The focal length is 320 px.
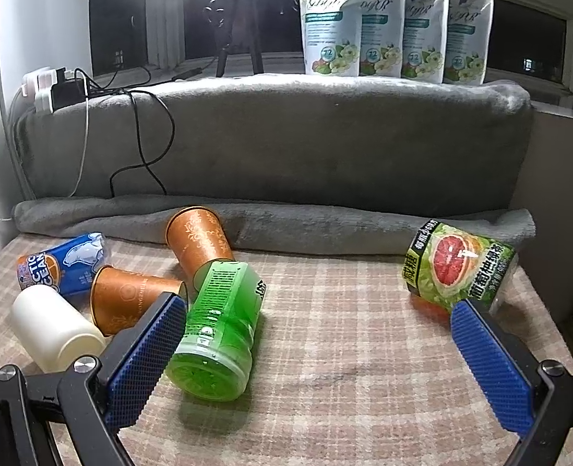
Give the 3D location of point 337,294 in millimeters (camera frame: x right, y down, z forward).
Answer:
(54, 65, 335)

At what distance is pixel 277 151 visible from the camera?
0.38m

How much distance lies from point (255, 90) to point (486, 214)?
34.1 centimetres

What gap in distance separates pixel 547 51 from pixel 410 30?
39.72 inches

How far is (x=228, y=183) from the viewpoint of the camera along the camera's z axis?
41.4 cm

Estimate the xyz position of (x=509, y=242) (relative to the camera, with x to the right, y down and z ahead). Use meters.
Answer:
(0.265, 0.017, 0.319)

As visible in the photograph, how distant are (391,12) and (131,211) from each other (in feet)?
1.56

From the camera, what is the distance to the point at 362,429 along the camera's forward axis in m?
0.20

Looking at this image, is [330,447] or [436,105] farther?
[436,105]

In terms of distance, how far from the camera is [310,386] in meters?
0.24

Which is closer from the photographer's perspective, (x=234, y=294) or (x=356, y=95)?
(x=234, y=294)

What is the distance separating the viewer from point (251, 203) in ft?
1.37

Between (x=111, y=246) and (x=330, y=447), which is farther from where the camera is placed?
(x=111, y=246)

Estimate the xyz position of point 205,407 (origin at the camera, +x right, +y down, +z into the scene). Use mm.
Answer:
(-68, 142, 228)

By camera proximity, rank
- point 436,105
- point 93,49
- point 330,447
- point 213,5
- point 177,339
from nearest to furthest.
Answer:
point 177,339 → point 330,447 → point 436,105 → point 213,5 → point 93,49

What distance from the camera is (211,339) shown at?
216 mm

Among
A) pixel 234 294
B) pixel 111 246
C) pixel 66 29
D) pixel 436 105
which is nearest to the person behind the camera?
pixel 234 294

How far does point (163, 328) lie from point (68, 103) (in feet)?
1.61

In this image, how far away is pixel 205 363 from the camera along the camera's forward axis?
0.21 m

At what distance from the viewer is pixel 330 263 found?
0.38 metres

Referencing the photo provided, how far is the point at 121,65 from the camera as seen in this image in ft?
2.82

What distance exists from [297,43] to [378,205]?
2.894 ft

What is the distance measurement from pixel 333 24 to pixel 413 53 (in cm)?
12.9
